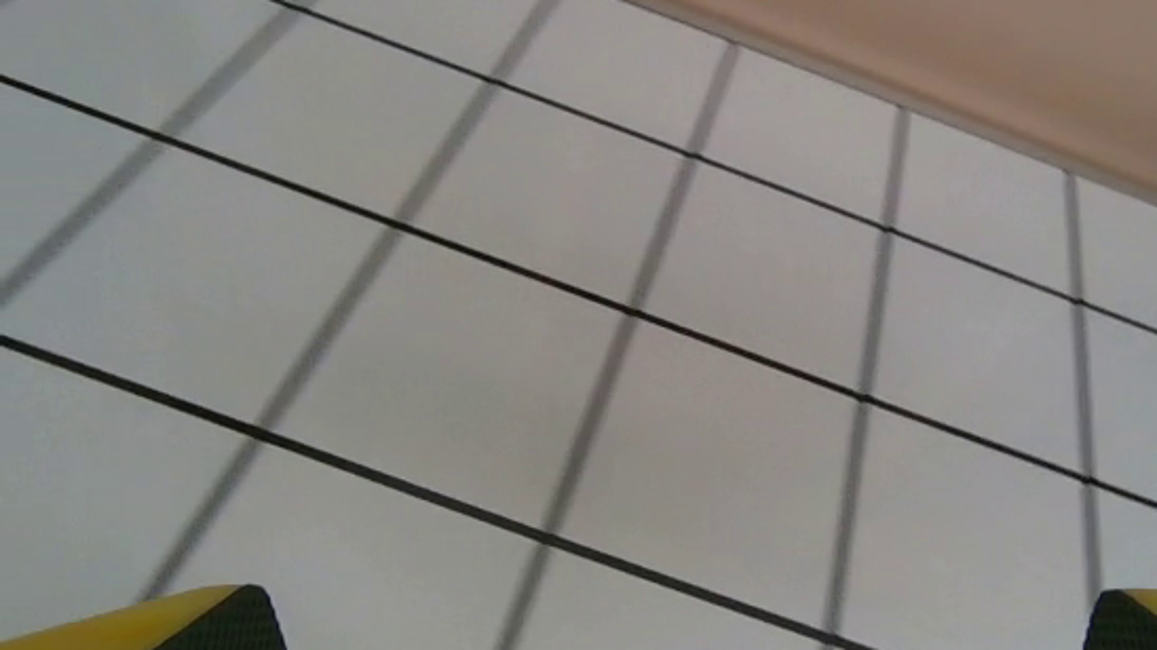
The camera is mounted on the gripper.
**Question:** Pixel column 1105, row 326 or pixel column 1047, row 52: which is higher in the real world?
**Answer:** pixel column 1047, row 52

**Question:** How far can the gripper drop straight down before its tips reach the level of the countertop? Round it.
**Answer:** approx. 17 cm

